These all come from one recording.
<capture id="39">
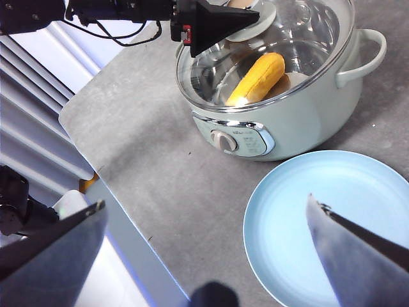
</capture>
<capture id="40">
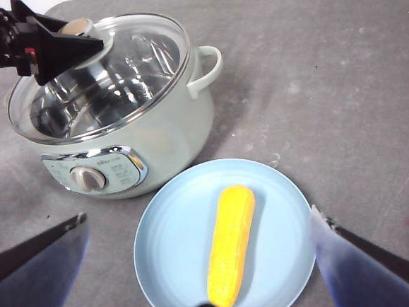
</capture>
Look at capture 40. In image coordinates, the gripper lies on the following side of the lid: right.
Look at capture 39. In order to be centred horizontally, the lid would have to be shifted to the left.
